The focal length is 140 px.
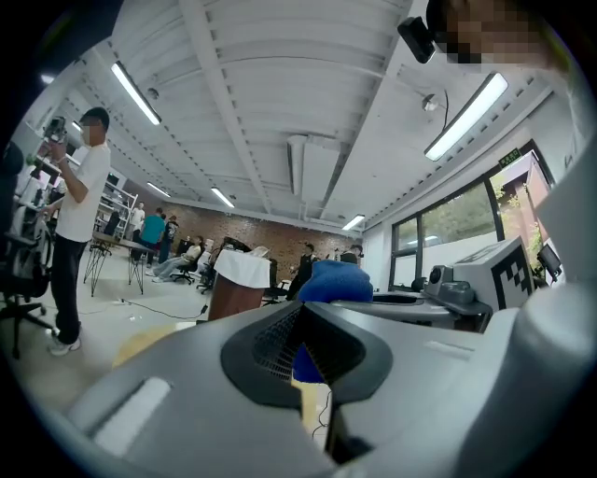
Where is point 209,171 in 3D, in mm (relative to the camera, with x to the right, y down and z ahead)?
(-2437, -1710, 3189)

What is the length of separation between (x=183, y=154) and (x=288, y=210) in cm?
340.3

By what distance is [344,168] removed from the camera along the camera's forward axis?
2.18m

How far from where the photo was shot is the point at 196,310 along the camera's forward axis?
72.22 inches

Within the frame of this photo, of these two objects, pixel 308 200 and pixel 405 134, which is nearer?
pixel 405 134

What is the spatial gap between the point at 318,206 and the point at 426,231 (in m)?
2.68

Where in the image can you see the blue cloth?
(335, 279)

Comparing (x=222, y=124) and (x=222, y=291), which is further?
(x=222, y=124)

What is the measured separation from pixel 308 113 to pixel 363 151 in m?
1.03

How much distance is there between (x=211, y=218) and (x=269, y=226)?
2.22 meters

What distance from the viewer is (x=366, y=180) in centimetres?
257.3

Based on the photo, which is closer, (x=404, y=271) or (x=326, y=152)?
(x=326, y=152)

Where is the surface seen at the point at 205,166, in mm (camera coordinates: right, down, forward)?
(-2444, -1768, 3011)

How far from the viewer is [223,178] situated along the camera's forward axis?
11.453 ft

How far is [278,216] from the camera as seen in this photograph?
15.784 feet

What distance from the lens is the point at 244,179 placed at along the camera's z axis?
3.40m

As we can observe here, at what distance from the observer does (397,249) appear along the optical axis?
3221mm

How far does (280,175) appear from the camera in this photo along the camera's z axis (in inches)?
118.64
